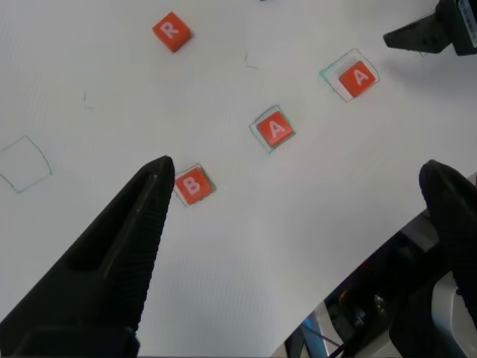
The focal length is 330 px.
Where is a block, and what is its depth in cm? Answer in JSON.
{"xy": [172, 31], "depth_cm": 35.8}
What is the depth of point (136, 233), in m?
0.09
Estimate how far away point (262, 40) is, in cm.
38.5
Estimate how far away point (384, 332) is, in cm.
36.6
